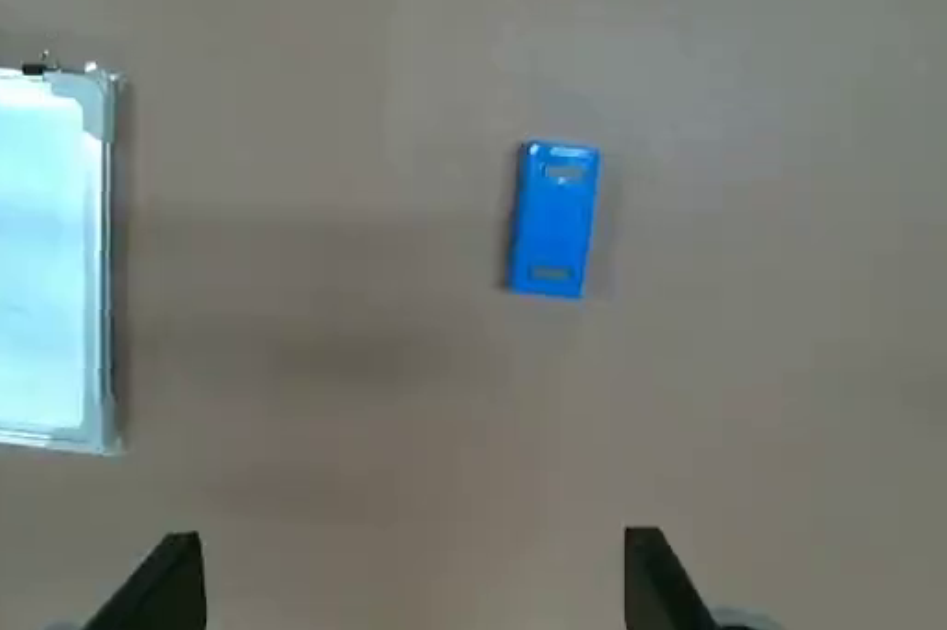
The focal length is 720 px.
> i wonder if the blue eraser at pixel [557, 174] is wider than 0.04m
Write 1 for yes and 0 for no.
1
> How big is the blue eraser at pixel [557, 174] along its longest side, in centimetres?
10.6cm
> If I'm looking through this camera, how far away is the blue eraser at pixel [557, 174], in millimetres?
502mm
